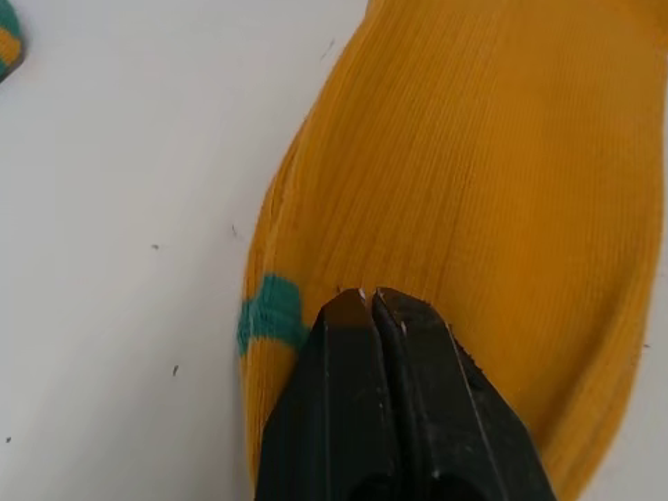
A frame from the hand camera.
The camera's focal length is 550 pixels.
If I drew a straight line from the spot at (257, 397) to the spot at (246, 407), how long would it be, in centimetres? 0.4 centimetres
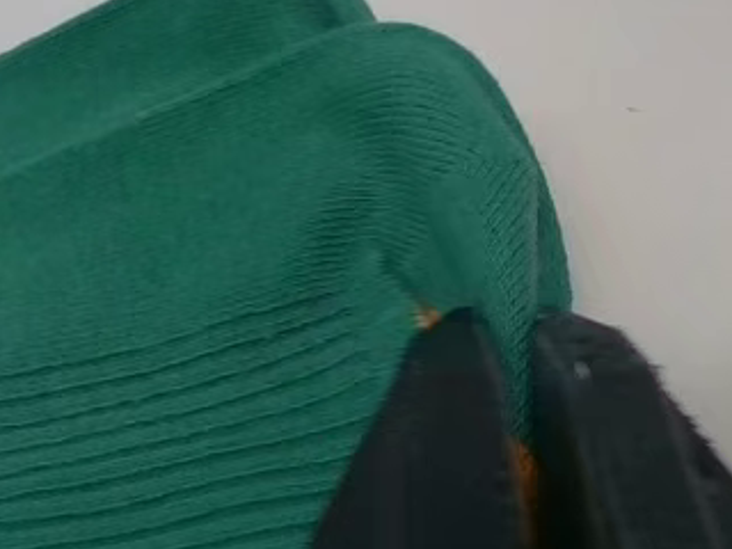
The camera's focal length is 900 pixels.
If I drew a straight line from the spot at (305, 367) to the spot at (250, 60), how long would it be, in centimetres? 6.5 centimetres
